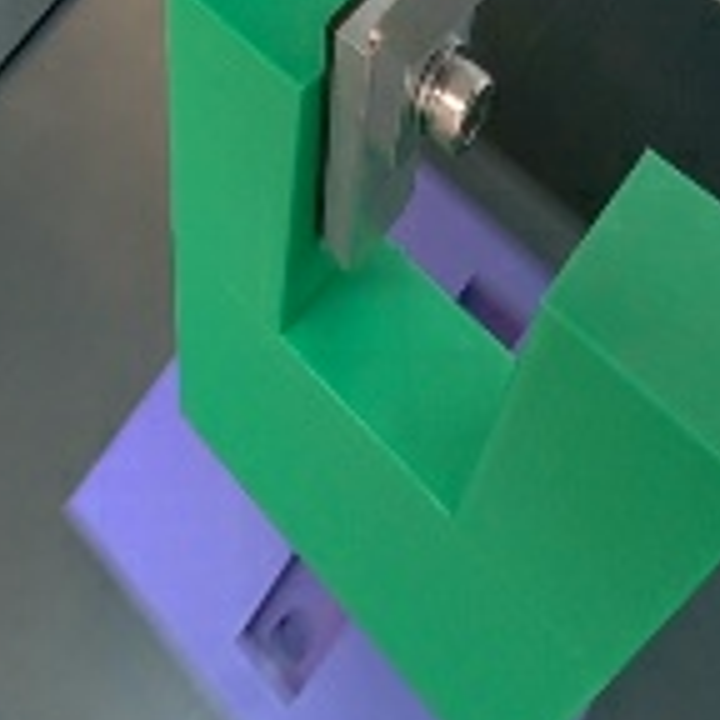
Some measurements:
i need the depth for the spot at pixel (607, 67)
432 mm
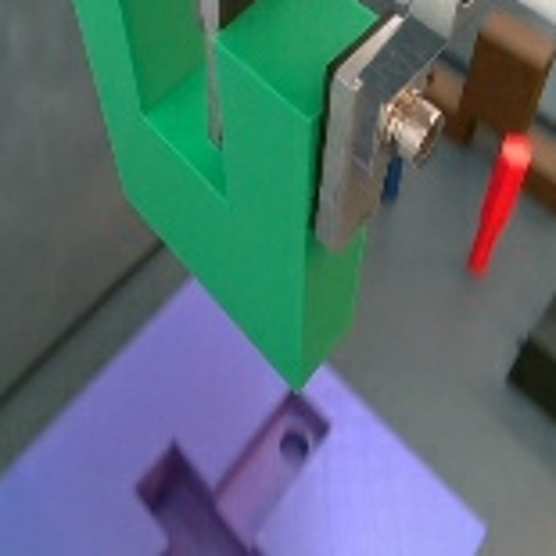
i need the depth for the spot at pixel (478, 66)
508 mm
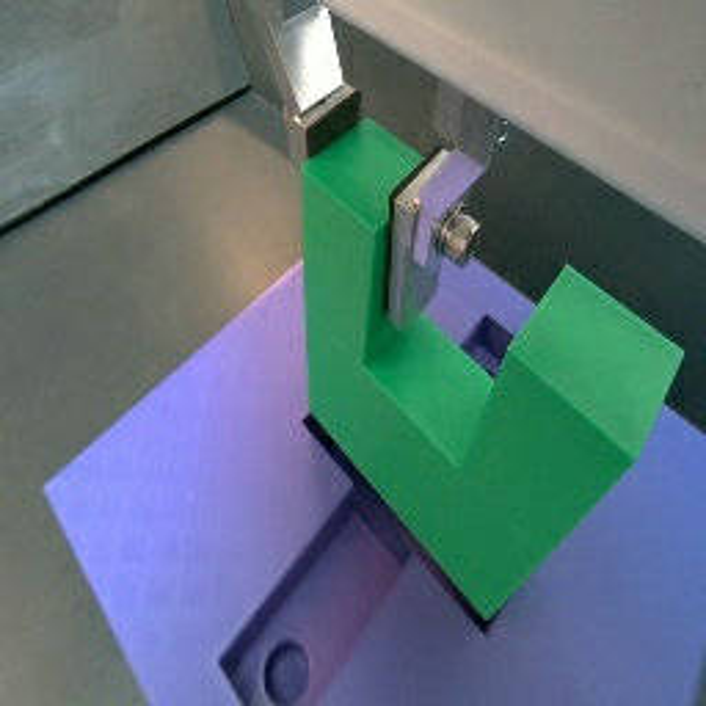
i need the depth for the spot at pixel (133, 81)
397 mm
